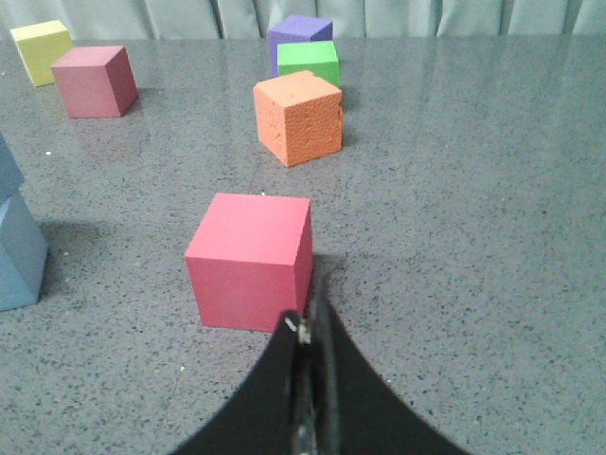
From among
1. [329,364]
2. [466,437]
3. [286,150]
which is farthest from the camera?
[286,150]

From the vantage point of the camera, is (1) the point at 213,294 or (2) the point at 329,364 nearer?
(2) the point at 329,364

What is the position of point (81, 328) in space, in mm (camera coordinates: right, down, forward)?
(-137, 70, 296)

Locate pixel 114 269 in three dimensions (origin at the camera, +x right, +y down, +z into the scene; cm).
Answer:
(-13.4, 3.8, 33.7)

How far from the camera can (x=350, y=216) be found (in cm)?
37.2

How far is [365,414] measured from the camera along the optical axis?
70mm

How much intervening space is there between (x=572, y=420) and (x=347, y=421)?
0.22 m

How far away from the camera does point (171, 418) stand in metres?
0.25

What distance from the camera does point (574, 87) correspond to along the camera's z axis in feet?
1.77

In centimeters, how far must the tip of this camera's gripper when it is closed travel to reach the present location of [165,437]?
16.2

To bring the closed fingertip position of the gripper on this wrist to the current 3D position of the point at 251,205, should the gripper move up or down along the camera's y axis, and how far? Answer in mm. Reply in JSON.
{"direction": "up", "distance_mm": 39}

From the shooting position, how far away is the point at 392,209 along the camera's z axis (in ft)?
1.24

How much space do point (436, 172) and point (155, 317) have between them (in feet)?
0.87

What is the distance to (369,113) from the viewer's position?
20.26 inches

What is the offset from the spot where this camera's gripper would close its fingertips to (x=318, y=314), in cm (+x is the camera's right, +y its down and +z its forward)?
(0.1, -0.9, -0.9)

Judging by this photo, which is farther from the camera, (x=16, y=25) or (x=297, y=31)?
(x=16, y=25)

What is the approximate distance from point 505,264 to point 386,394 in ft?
0.91

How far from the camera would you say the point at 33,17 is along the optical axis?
0.76m

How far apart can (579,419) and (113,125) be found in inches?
19.27

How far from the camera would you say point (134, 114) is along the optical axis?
0.54 metres

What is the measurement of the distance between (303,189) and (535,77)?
35.4 centimetres

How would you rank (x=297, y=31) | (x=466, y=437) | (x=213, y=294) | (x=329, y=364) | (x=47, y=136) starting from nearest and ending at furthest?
(x=329, y=364) → (x=466, y=437) → (x=213, y=294) → (x=47, y=136) → (x=297, y=31)

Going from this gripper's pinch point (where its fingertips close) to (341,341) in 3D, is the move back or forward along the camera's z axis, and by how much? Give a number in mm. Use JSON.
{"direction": "back", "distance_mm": 22}

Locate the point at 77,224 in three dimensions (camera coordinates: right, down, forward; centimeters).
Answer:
(-18.0, 0.6, 38.0)

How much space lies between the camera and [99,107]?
52.5 centimetres

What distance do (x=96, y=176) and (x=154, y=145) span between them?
6.9 centimetres

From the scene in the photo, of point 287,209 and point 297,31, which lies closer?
point 287,209
